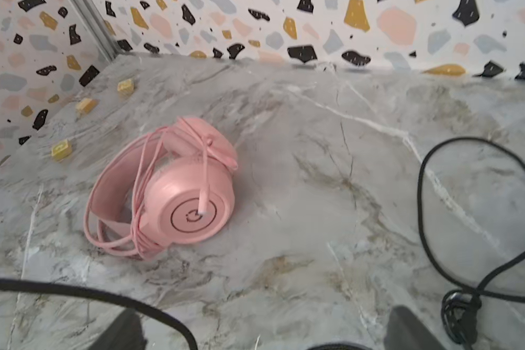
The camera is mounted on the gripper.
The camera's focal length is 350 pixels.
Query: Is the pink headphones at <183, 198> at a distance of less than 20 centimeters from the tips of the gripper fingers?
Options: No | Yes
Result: No
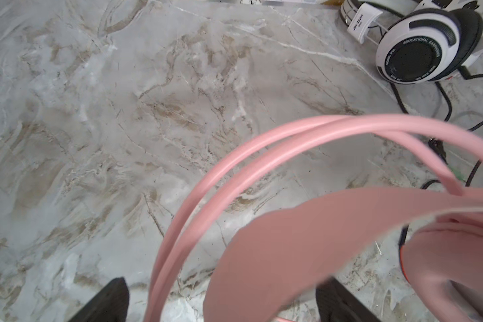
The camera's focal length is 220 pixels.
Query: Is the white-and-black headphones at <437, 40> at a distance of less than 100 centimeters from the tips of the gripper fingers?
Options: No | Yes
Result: Yes
